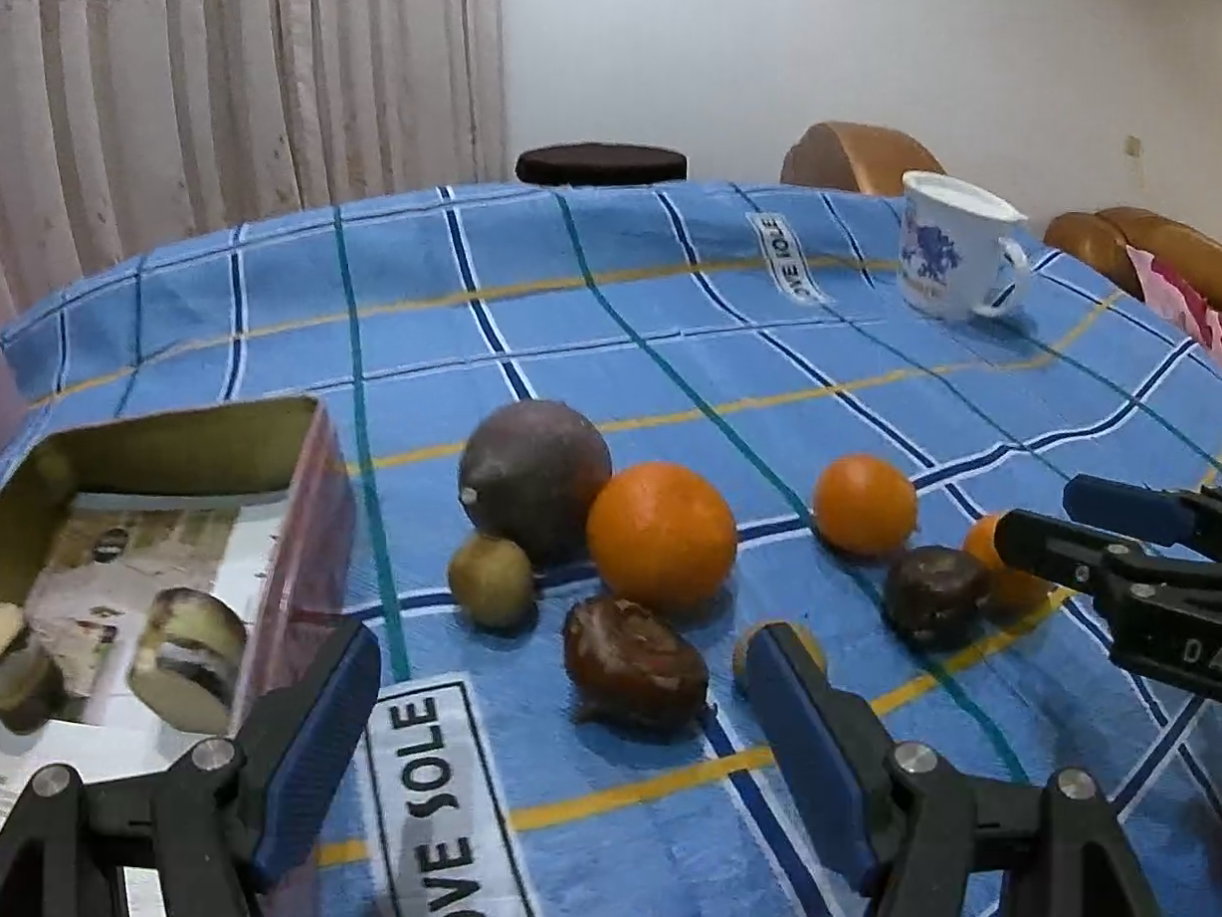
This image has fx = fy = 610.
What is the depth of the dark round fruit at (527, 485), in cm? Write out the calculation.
True size ≈ 4.6 cm
Edge pixels: (507, 538), (559, 402)
Size in the image = √((559 - 507)² + (538 - 402)²) = 146 px
Distance from the camera = focal length · true size / size in the image = 610 · 4.6 / 146 = 19.2 cm
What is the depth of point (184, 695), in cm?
13.3
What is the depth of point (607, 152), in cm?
204.8
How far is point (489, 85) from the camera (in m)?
2.090
